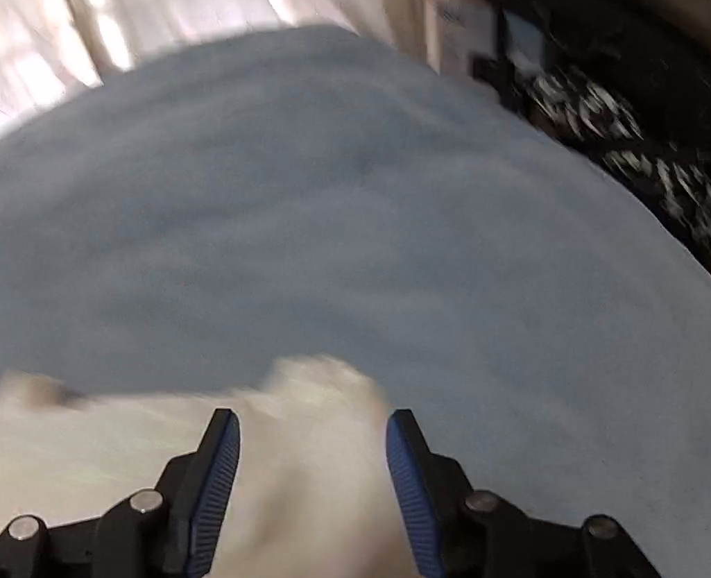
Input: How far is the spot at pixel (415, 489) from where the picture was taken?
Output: Approx. 8.7 cm
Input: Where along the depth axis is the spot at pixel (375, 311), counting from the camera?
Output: Approx. 28.4 cm
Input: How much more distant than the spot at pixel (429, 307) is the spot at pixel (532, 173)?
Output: Approx. 10.0 cm
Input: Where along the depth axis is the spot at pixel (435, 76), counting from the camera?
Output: Approx. 55.7 cm
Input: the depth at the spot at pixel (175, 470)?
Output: Approx. 8.4 cm
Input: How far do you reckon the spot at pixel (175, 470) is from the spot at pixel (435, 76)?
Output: Approx. 60.6 cm
